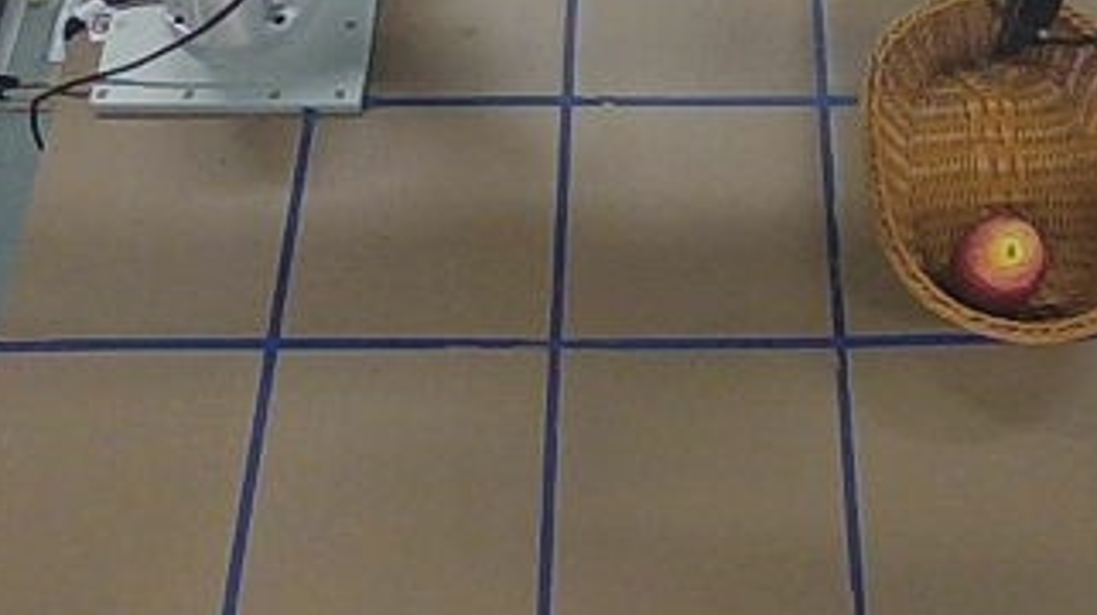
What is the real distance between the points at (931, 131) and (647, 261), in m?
0.283
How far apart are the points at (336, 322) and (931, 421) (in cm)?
50.6
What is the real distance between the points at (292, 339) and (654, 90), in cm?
39.2
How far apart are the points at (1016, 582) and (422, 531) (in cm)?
46.2
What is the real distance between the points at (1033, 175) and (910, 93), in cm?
13.1
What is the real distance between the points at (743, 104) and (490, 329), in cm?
31.5
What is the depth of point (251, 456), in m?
1.015
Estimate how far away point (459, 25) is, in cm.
122.5
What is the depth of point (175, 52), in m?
1.185
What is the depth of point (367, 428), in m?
1.030
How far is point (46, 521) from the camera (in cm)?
99.2
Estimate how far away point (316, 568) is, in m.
0.975
